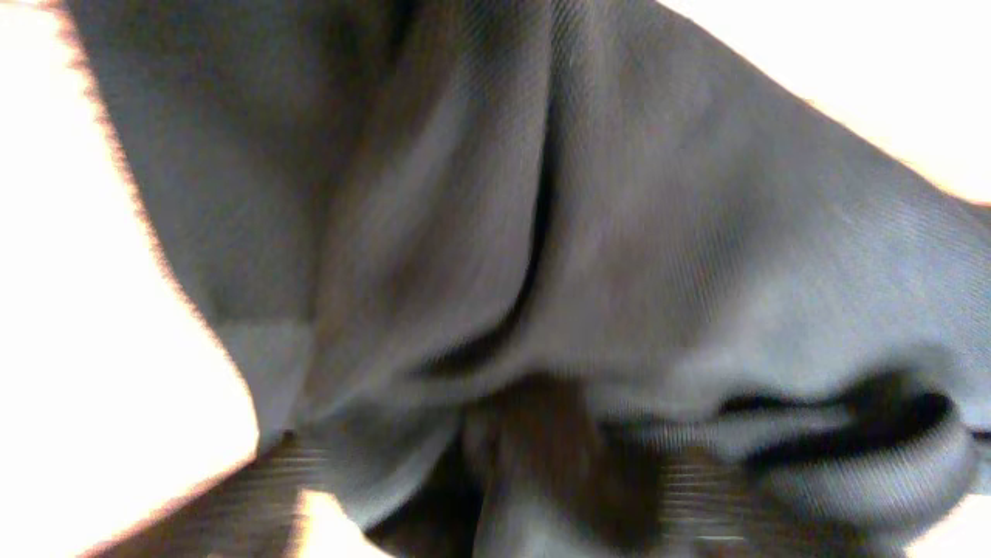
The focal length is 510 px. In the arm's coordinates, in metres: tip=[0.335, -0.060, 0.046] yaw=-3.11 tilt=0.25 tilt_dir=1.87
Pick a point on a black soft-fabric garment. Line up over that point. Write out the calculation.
Black soft-fabric garment: at (590, 299)
Going straight down, the gripper lands at: (487, 379)
Offset right in the image ≈ 0.022 m
Offset up in the image ≈ 0.017 m
Image right, in the arm's axes = (cos(yaw), sin(yaw)) = (cos(-3.11), sin(-3.11)) = (-1.000, -0.032)
Image up, in the arm's axes = (-sin(yaw), cos(yaw)) = (0.032, -1.000)
Move = offset right × image right + offset up × image up = 0.022 × (-1.000, -0.032) + 0.017 × (0.032, -1.000) = (-0.021, -0.018) m
New position = tip + move = (0.335, -0.060) + (-0.021, -0.018) = (0.314, -0.078) m
Distance to move = √((-0.021)² + (-0.018)²) = 0.028 m
Already lined up (within 0.02 m)? 0.028 ≥ 0.02, so no
